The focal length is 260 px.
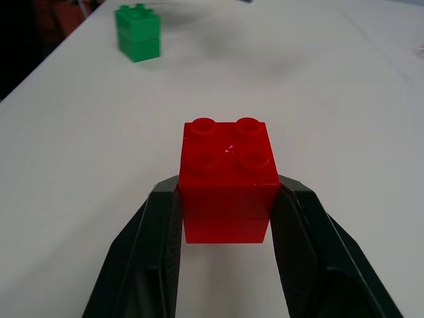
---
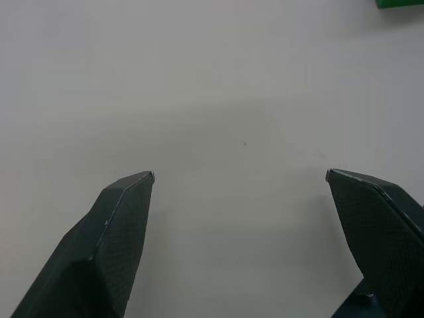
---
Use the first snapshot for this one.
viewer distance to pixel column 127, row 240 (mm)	64
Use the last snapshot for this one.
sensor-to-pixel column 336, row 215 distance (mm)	95
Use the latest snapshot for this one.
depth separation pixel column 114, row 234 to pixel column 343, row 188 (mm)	22
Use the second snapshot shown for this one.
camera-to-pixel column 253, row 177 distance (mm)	109
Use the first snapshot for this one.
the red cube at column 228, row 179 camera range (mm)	81
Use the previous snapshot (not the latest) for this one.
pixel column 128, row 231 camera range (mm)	66
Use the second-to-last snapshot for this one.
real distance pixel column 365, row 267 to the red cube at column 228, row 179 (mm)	41
